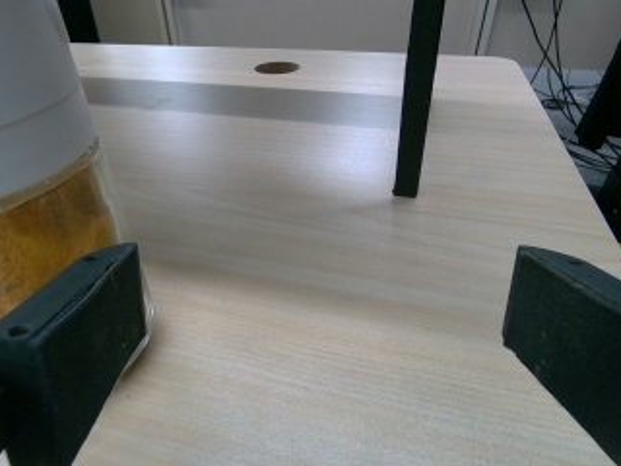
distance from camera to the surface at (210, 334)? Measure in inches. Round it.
~8 inches

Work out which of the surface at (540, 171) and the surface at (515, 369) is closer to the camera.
the surface at (515, 369)

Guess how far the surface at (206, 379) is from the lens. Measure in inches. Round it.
~7 inches

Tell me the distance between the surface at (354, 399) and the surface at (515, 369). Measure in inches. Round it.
~3 inches

